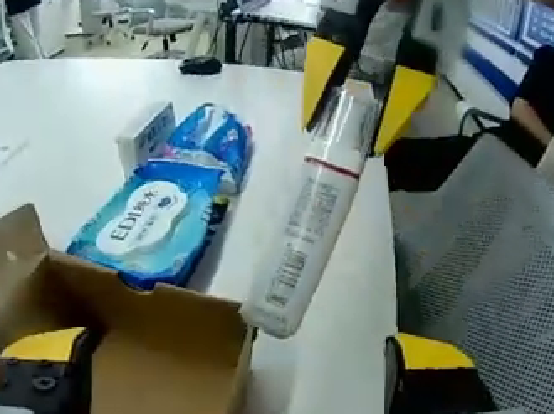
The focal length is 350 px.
**For my lab report, what is the width of the white bottle?
A) 0.076 meters B) 0.024 meters C) 0.051 meters D) 0.035 meters**
B) 0.024 meters

**From this vantage point, how far off is the blue packet at (150, 232)?
A) 0.507 meters B) 0.118 meters C) 0.192 meters D) 0.312 meters**
D) 0.312 meters

**Please tell me whether the brown cardboard shoe box or the white bottle is farther from the camera.
A) the white bottle B) the brown cardboard shoe box**
B) the brown cardboard shoe box

